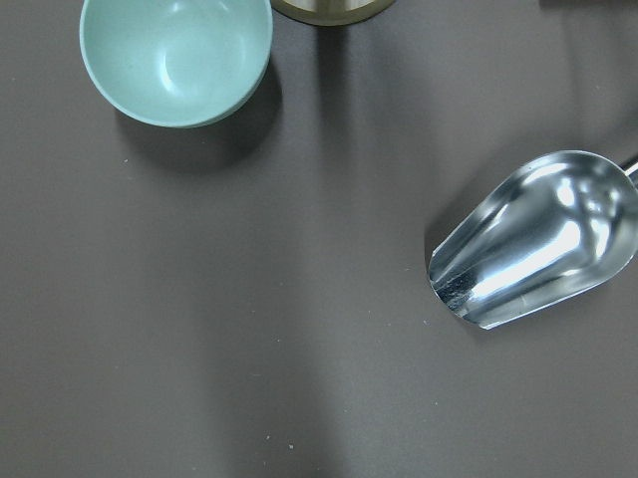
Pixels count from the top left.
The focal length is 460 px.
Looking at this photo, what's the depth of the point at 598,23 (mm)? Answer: I'd estimate 351 millimeters.
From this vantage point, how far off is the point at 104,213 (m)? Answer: Roughly 0.367 meters.
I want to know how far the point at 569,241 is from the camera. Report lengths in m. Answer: Estimated at 0.322 meters.
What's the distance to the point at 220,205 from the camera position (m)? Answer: The depth is 0.362 meters.
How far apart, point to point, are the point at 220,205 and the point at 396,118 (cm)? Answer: About 15.3 centimeters apart.
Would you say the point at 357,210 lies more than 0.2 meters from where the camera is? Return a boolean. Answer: true
